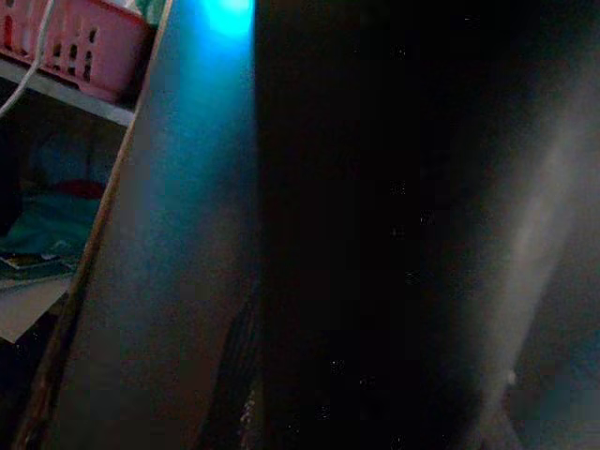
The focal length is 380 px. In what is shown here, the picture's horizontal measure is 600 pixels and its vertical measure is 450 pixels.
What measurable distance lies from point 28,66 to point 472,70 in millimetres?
597

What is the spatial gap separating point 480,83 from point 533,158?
0.013 metres

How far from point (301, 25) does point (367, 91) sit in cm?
1.3

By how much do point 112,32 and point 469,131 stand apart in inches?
21.15

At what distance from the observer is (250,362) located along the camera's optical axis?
63mm

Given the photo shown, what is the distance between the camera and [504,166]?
2.11 inches

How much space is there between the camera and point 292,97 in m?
0.057

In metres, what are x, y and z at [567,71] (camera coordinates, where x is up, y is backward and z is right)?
(0.019, -0.049, 0.035)

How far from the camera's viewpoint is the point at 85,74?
492 mm

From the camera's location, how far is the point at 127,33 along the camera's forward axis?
47.4cm

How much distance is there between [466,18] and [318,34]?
0.78 inches

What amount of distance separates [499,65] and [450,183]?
0.017 metres

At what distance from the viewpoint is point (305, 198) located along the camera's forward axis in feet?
0.199

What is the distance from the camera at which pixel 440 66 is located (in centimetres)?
5.2

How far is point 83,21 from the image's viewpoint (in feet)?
1.528

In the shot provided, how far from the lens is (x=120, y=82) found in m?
0.498

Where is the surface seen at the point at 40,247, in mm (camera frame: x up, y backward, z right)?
(-47, -614, -414)

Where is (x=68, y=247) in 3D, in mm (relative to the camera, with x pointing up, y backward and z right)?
(-48, -634, -381)
